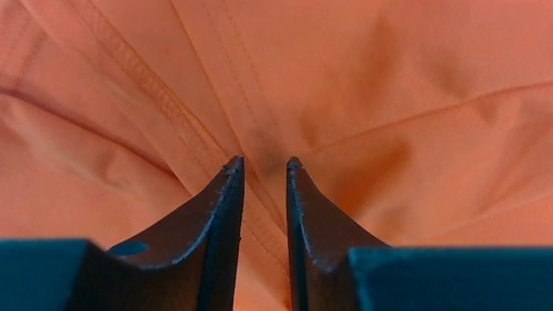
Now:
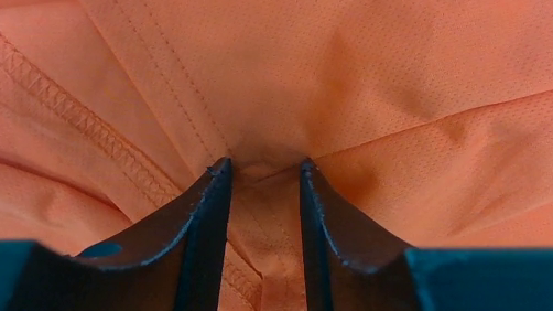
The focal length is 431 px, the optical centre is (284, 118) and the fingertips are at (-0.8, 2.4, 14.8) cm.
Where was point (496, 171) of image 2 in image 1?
[522, 152]
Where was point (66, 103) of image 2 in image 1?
[138, 66]
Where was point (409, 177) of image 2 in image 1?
[441, 153]
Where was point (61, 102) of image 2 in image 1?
[133, 65]
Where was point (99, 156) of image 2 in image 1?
[160, 118]
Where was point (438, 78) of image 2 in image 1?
[474, 60]
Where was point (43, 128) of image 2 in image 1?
[115, 87]
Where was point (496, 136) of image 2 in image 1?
[524, 117]
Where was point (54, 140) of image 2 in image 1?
[122, 100]
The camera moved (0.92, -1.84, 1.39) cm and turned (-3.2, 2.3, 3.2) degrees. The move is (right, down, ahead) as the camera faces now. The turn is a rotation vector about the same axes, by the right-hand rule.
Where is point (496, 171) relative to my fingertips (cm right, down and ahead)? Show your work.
In image 1: (522, 152)
Lens distortion: small
With the camera's turn undone = (522, 152) rotated by (3.2, -2.3, -3.2) degrees = (500, 115)
Parallax in y = 115 - 171 = -56 px
Pixels from centre = 115 - 118 = -3 px
Depth = (focal length × move down - pixels from centre × move ahead) / parallax = (431 × (-1.84) - (-3) × 1.39) / (-56) = (-793.04 - (-4.17)) / (-56) = -788.87 / (-56) = 14.1 cm
Right of the camera = (x - centre x) × depth / focal length = (496 - 284) × 14.1 / 431 = 6.9 cm
Down from the camera = (y - centre y) × depth / focal length = (171 - 118) × 14.1 / 431 = 1.7 cm
From the fingertips = (right, down, depth) - fingertips = (6.9, 1.7, 14.1) - (-0.8, 2.4, 14.8) = (7.7, -0.7, -0.7) cm
Would closing now pinch that exact spot? no
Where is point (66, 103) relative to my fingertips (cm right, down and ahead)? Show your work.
In image 1: (138, 66)
Lens distortion: small
With the camera's turn undone = (138, 66) rotated by (3.2, -2.3, -3.2) degrees = (114, 49)
Parallax in y = 49 - 103 = -54 px
Pixels from centre = 49 - 118 = -69 px
Depth = (focal length × move down - pixels from centre × move ahead) / parallax = (431 × (-1.84) - (-69) × 1.39) / (-54) = (-793.04 - (-95.91)) / (-54) = -697.13 / (-54) = 12.9 cm
Right of the camera = (x - centre x) × depth / focal length = (66 - 284) × 12.9 / 431 = -6.5 cm
Down from the camera = (y - centre y) × depth / focal length = (103 - 118) × 12.9 / 431 = -0.4 cm
From the fingertips = (right, down, depth) - fingertips = (-6.5, -0.4, 12.9) - (-0.8, 2.4, 14.8) = (-5.7, -2.8, -1.9) cm
Would closing now pinch that exact spot? no
